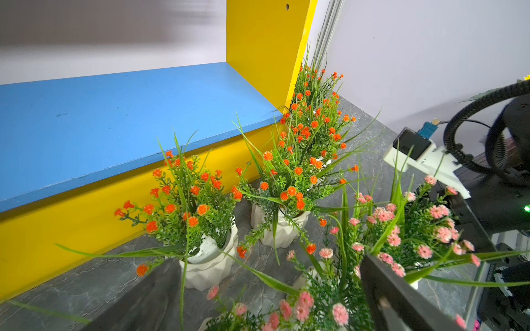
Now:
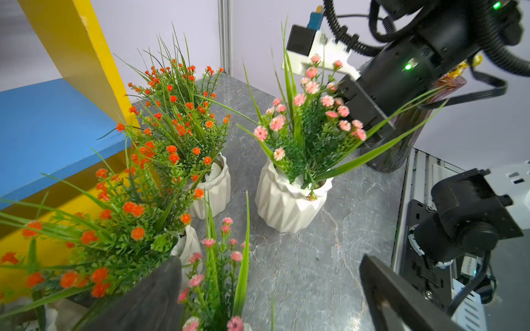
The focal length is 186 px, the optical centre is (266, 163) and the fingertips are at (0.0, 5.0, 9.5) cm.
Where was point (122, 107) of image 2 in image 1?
[289, 93]
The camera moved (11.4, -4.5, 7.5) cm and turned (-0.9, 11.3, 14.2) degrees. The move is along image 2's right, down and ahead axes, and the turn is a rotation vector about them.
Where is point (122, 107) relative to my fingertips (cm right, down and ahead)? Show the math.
Same point in image 1: (289, 93)
Lens distortion: small
With the camera's turn undone = (289, 93) rotated by (0.9, -11.3, -14.2) degrees = (234, 90)
Disparity in x = 234 − 122 = 112 px
Pixels from centre = 234 − 266 = -32 px
Depth = (focal length × move right − pixels from centre × move ahead) ÷ disparity = (186 × 11.4 − (-32) × 7.5) ÷ 112 = (2120.4 − (-240)) ÷ 112 = 2360.4 ÷ 112 = 21.1 cm
Right of the camera ≈ -16.4 cm
Down from the camera ≈ -5.9 cm
Offset = (right, down, depth) − fingertips = (-16.4, -5.9, 21.1) − (0.0, 5.0, 9.5) = (-16.4, -10.9, 11.6) cm
Between the fingers? no
